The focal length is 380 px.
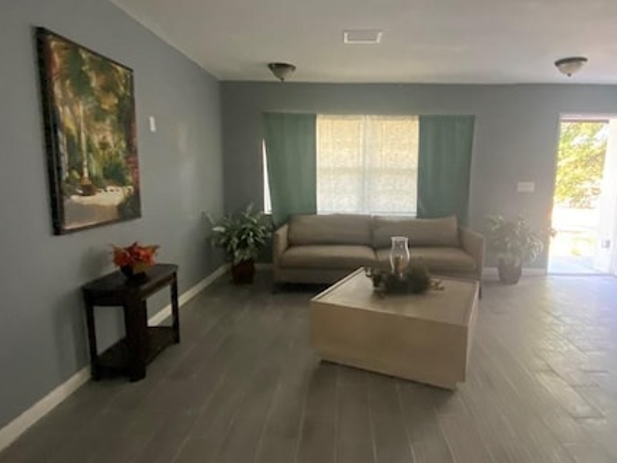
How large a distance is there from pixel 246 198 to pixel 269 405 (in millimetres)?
3226

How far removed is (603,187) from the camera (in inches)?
198

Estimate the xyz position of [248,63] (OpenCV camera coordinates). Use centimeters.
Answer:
(-58, -172, 399)

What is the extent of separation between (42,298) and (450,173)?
4.20m

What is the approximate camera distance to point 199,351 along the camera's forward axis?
2.88 metres

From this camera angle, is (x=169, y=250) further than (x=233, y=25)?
Yes

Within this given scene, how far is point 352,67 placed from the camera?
13.1ft

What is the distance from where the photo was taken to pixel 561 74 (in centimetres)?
396

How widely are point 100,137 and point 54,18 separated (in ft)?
2.13

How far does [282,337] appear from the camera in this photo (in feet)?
10.1

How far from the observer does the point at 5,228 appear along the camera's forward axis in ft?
6.32

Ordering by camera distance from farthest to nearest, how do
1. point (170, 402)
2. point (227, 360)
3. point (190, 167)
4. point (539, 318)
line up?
point (190, 167) → point (539, 318) → point (227, 360) → point (170, 402)

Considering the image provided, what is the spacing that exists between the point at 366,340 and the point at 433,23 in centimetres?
228

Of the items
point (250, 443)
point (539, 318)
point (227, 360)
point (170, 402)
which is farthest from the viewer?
point (539, 318)

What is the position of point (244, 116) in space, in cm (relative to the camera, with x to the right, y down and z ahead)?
(-77, -144, 490)

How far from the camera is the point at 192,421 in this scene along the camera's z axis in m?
2.08

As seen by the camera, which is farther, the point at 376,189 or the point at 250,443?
the point at 376,189

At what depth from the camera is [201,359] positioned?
2.77m

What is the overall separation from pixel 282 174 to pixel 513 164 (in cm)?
291

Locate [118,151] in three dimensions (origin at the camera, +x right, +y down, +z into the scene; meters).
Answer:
(-1.25, -0.53, 2.70)

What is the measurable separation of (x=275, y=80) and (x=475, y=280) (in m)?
3.32

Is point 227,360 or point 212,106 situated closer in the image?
point 227,360

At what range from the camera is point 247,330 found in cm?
324
